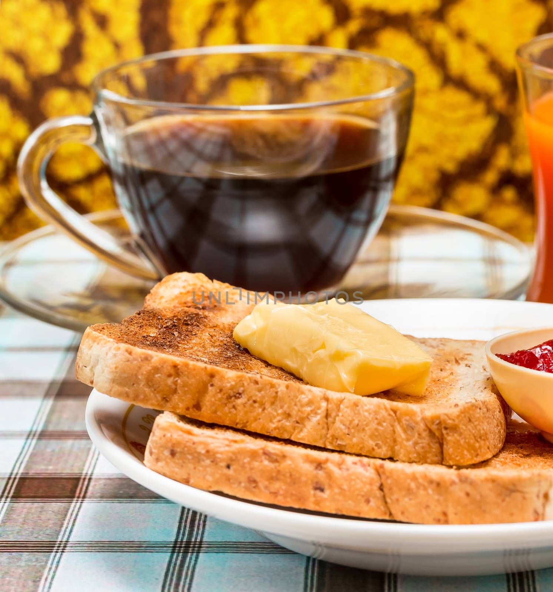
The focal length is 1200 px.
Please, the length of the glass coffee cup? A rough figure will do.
115 mm
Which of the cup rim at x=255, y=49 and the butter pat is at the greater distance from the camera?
the cup rim
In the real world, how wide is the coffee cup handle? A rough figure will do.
27 mm
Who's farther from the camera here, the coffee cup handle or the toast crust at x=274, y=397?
the coffee cup handle
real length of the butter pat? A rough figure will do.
44 mm
